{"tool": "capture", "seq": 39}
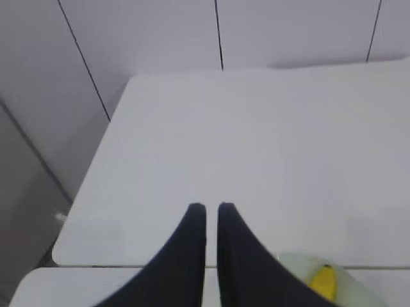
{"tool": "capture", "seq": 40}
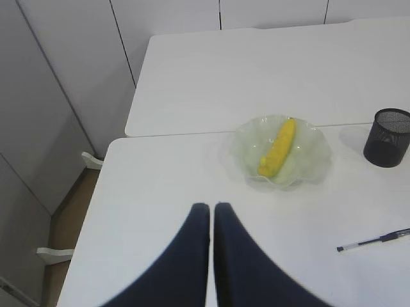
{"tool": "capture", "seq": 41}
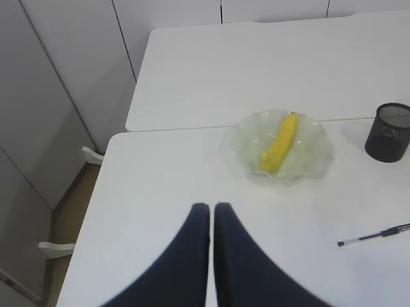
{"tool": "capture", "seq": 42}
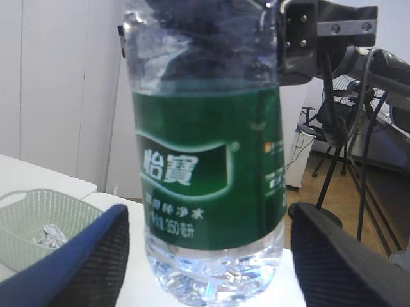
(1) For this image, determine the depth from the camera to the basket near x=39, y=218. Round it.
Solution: 69 cm
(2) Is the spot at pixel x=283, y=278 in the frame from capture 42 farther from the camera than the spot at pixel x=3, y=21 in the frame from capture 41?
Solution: no
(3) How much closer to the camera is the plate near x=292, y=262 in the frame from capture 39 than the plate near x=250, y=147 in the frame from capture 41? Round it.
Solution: 31 cm
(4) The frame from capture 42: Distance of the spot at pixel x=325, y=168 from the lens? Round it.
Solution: 354 cm
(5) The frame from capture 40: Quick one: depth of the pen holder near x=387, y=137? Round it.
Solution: 65 cm
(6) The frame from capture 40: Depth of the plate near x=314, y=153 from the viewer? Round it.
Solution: 72 cm
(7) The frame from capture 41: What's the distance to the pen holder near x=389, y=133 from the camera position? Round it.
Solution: 64 cm
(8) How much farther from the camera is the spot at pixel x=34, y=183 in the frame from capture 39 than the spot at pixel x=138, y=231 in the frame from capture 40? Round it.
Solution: 59 cm
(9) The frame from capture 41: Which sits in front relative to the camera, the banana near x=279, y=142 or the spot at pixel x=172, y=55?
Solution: the banana near x=279, y=142
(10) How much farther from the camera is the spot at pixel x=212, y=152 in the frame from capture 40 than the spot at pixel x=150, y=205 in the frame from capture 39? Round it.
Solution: 19 cm
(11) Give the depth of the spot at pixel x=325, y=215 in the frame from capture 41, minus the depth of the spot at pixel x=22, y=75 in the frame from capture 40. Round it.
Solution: -61 cm
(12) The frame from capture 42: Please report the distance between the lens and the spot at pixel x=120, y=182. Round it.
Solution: 205 cm
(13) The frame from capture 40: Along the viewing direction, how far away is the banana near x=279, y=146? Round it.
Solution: 70 cm
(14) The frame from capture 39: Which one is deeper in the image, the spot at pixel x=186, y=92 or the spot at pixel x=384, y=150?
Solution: the spot at pixel x=186, y=92
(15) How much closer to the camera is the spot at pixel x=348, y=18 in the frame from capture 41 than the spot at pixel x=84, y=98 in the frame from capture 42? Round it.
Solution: 49 cm
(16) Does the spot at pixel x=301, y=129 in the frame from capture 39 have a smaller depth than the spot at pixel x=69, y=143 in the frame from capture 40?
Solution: yes
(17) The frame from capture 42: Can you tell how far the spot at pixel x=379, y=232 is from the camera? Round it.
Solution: 241 cm
